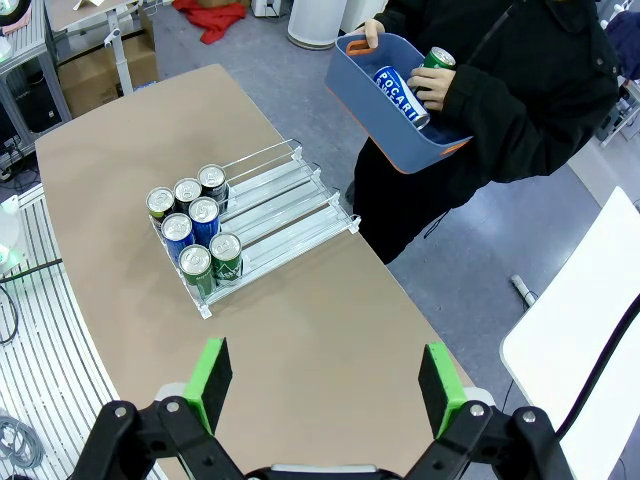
(1) Any idea how far pixel x=113, y=131 is from the bin at x=375, y=124, in millimetres? A rough figure will do. Digits only.
Solution: 655
(2) Less than 300 millimetres from the camera: is that where the bin at x=375, y=124 is?
Solution: no
(3) Depth estimate for pixel x=101, y=404, please. Report lengths in millimetres. A rough figure will do. Digits only.
Solution: 637
(4) delta depth pixel x=586, y=229 vs pixel x=209, y=287, in millimetres? A rough figure will do. Digits only.
Solution: 1708
(5) how far away is pixel x=570, y=363 from pixel x=101, y=404
Report lengths in millimetres. A rough figure will do. Digits only.
Solution: 1146
(6) please estimate depth for pixel x=570, y=363
Report lengths in millimetres. A rough figure will do. Digits only.
Solution: 753
(7) Which of pixel x=113, y=131 and pixel x=111, y=285 is at the greater distance from the camera?
Solution: pixel x=113, y=131
